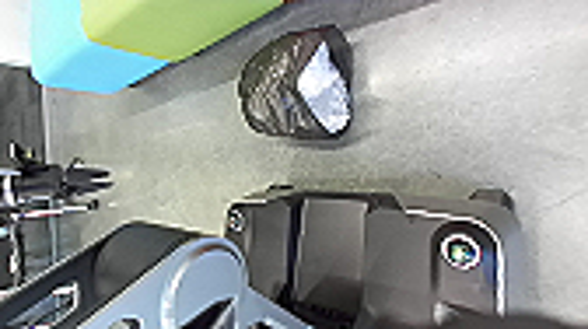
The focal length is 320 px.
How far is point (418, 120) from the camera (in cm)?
82.5
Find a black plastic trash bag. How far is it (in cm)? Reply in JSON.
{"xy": [295, 82], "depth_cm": 79.5}
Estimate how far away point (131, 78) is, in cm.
144.2
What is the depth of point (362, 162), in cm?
92.2
